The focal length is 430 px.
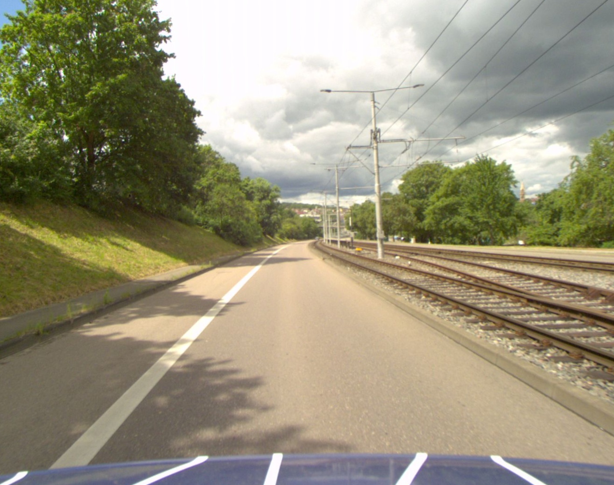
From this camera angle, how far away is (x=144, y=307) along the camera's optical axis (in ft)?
34.7

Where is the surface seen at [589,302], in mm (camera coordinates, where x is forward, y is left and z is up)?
(9814, -6128, -1325)

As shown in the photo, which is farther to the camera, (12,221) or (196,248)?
(196,248)

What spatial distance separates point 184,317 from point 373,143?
70.3ft

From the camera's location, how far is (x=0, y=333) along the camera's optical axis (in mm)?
7143

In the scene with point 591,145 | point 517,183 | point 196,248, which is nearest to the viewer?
point 196,248

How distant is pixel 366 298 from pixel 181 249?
19395 mm

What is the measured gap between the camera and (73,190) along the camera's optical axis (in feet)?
78.8

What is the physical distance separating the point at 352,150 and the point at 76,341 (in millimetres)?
22870

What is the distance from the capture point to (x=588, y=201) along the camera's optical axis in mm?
35644

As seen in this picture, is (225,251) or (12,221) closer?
(12,221)

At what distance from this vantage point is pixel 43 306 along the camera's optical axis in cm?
942

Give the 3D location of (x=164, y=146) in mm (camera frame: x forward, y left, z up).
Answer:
(25623, 8910, 5891)

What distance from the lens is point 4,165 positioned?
16.2 meters

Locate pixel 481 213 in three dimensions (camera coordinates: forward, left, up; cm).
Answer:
(5490, -2144, 371)

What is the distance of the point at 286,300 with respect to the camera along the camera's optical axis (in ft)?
37.5

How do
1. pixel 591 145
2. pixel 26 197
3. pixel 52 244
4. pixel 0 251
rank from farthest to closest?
pixel 591 145
pixel 26 197
pixel 52 244
pixel 0 251

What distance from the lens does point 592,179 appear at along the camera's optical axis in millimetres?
33322

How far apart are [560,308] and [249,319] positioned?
656 cm

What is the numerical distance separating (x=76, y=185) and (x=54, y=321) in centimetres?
1939

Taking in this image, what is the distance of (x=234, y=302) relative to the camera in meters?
11.1

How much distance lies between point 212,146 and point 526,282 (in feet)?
189
